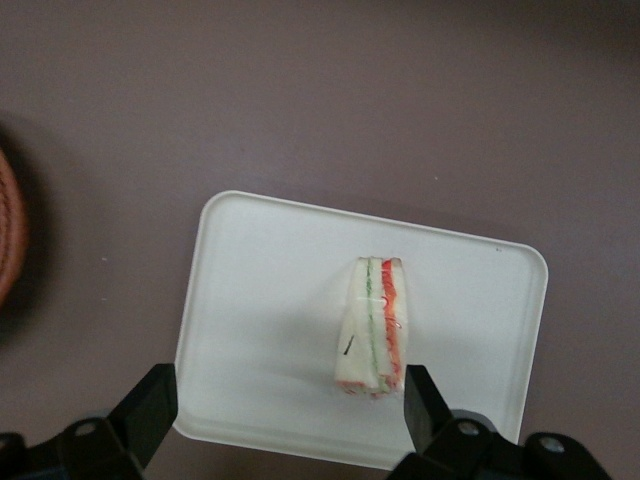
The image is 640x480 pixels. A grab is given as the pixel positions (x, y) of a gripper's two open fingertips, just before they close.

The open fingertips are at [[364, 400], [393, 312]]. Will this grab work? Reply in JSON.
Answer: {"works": false, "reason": "slips"}

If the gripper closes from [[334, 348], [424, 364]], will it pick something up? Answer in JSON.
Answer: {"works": true}

